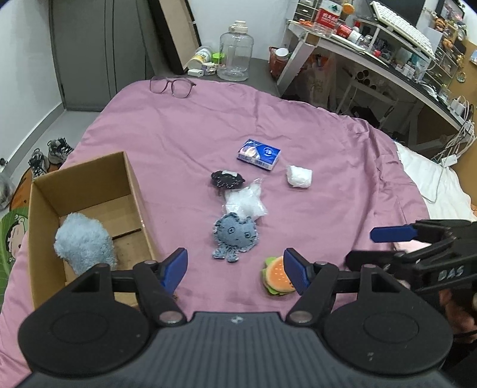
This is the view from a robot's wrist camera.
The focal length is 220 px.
Q1. Is it the brown cardboard box or the fluffy light-blue plush that's closer to the camera? Reply in plain English.
A1. The fluffy light-blue plush, I think.

Q2. How long is the blue tissue pack, as best you can tell? Reply in plain English.
A2. Around 2.9 inches long.

Q3. How far back from the lens is the blue tissue pack? Reply in plain English.
A3. I'd estimate 16.4 inches.

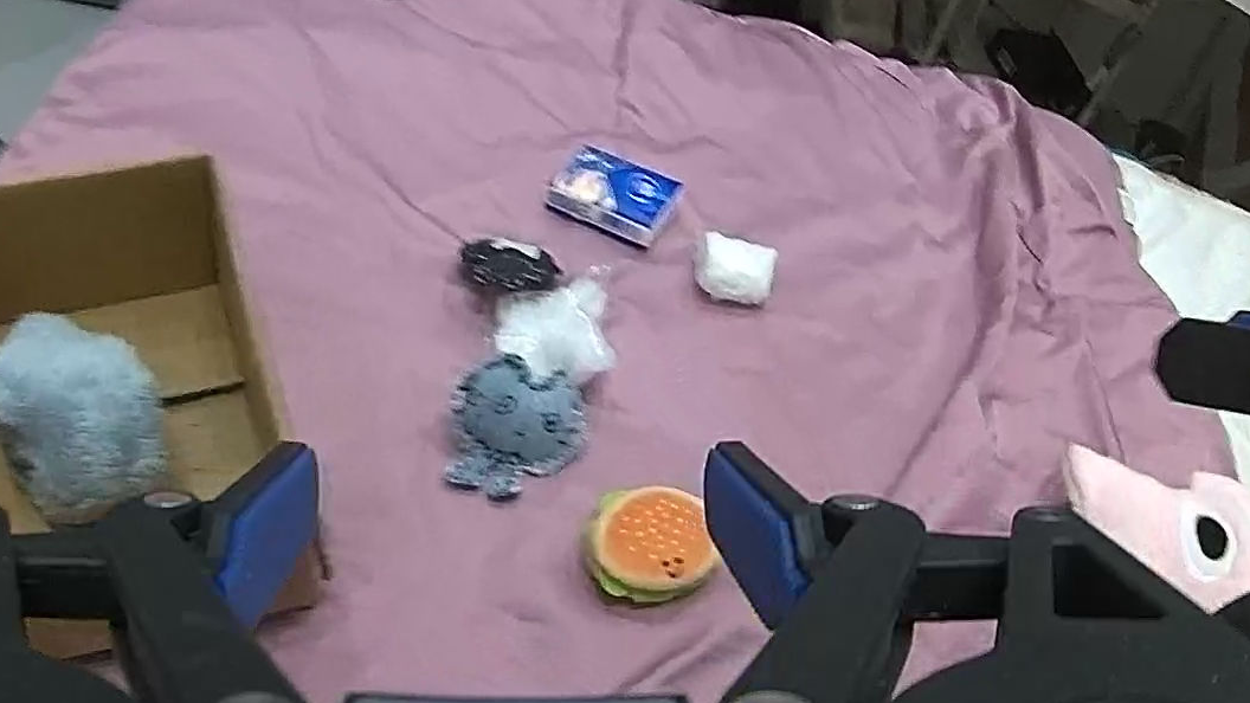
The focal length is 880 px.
Q4. Is it the cardboard box at pixel (131,252) or the blue tissue pack that's closer to the camera? Reply in plain English.
A4. The cardboard box, I think.

Q5. How far back from the lens is the fluffy light-blue plush? Reply in plain English.
A5. I'd estimate 12.6 inches.

